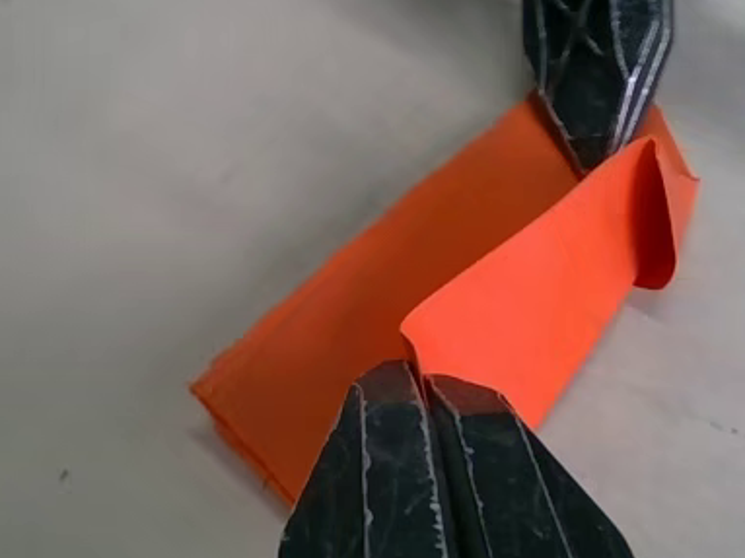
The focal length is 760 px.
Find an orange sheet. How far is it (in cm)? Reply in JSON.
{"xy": [491, 279], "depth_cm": 12.0}
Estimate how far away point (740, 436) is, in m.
0.144
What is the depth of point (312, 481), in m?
0.076
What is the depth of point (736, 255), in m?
0.162
